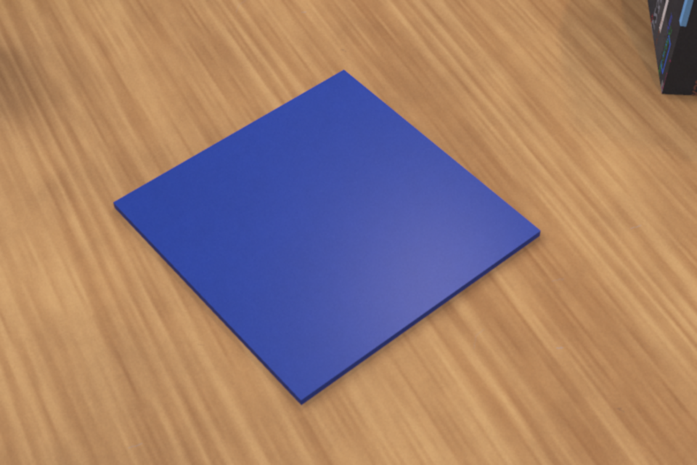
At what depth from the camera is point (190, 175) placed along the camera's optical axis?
0.43 meters

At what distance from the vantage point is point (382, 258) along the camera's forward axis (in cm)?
41.0

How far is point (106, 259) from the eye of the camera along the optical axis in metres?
0.41

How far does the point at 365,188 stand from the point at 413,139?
0.099ft

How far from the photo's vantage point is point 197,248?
1.355 ft

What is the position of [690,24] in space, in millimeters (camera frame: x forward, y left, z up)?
(437, -123, 75)

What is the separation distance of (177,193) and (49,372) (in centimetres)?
8.1

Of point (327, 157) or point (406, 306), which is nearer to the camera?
point (406, 306)

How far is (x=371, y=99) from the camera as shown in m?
0.46

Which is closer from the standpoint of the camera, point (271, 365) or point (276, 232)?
point (271, 365)

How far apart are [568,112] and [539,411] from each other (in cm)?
13.3

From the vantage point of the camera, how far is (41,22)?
49.1cm

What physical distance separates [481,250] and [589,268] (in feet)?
0.12

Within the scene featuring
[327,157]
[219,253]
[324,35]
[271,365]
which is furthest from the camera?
[324,35]

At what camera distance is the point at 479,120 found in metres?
0.46

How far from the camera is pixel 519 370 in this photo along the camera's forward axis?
38.5cm

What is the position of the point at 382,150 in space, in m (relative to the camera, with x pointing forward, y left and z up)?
(0.442, -0.013, 0.030)
